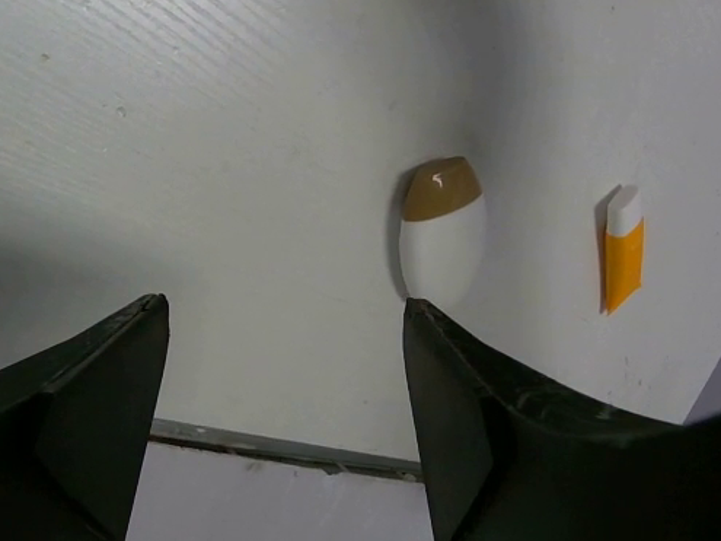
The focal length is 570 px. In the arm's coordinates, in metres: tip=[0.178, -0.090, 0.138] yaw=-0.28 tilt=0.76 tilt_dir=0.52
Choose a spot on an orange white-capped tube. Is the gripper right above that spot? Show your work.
Orange white-capped tube: pixel (624, 213)
Spot straight below the gripper: (132, 195)
Offset right in the picture ≈ 0.359 m
Offset up in the picture ≈ -0.063 m
Picture right, in the arm's axes = (cos(yaw), sin(yaw)) = (cos(-0.28), sin(-0.28)) = (0.961, -0.276)
Picture up, in the arm's axes = (-sin(yaw), cos(yaw)) = (0.276, 0.961)
Move = offset right × picture right + offset up × picture up = 0.359 × (0.961, -0.276) + (-0.063) × (0.276, 0.961) = (0.328, -0.160) m
Target = tip + move = (0.178, -0.090) + (0.328, -0.160) = (0.506, -0.250) m
Length of the move = √(0.328² + (-0.160)²) = 0.365 m
Lined up (within 0.02 m)? 0.365 ≥ 0.02, so no
